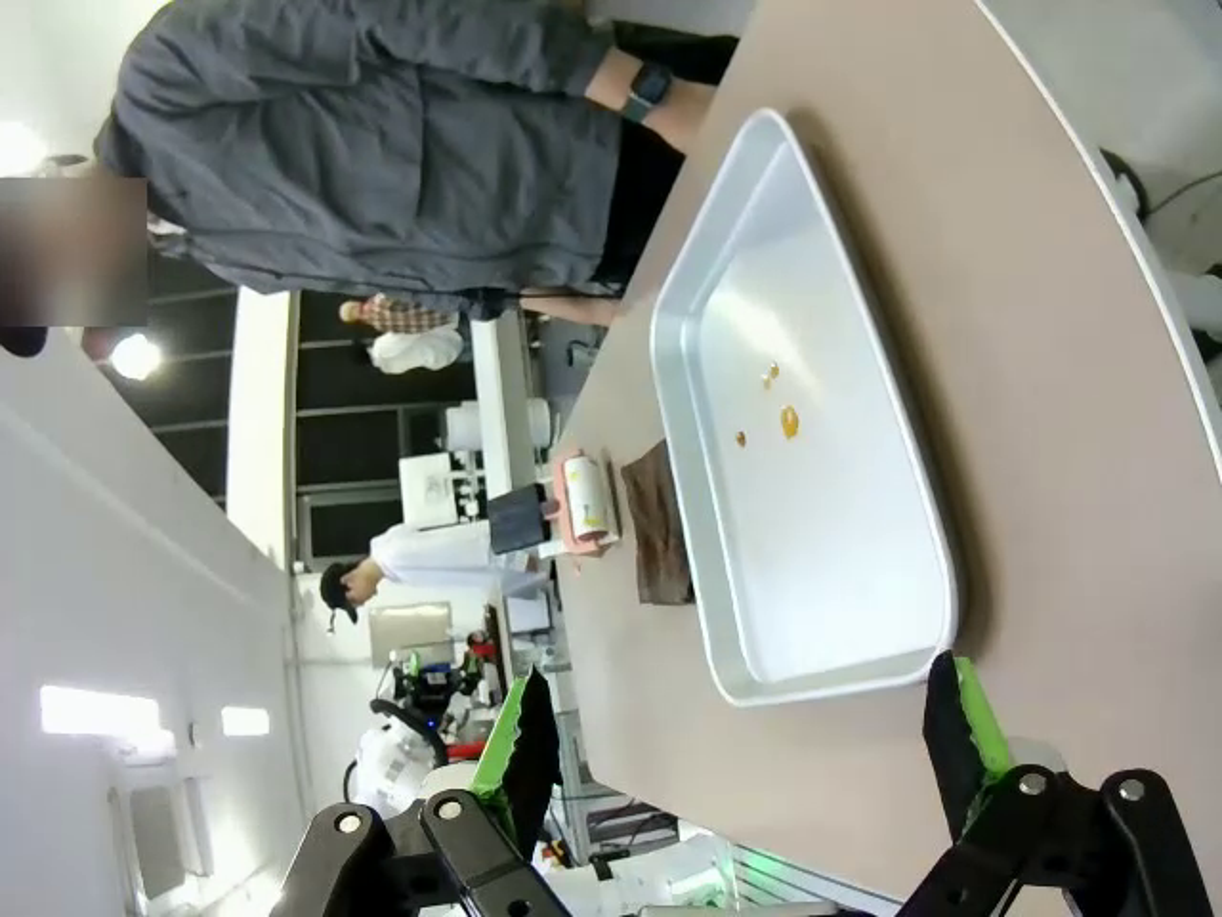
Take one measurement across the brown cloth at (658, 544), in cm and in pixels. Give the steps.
Actual size ≈ 15.7 cm
Edge pixels: (643, 456), (668, 603)
Apparent size = √((668 − 643)² + (603 − 456)²) = 149 px
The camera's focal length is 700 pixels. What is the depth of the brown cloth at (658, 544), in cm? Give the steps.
Distance from the camera = focal length × actual size ÷ apparent size = 700 × 15.7 ÷ 149 = 73.8 cm
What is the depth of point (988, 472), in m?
0.283
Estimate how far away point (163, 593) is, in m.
3.110
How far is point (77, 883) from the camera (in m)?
1.621
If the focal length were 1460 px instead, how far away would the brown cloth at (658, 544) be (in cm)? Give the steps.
Distance from the camera = focal length × actual size ÷ apparent size = 1460 × 15.7 ÷ 149 = 153.8 cm
